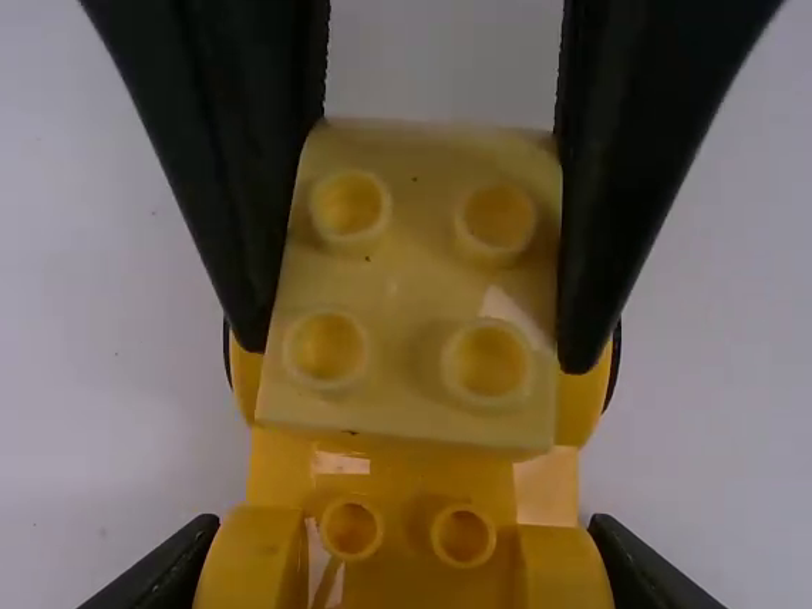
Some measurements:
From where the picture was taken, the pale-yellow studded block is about 2.6 inches away.
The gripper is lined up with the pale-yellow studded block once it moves 0.1 inches to the right and 1.8 inches up.
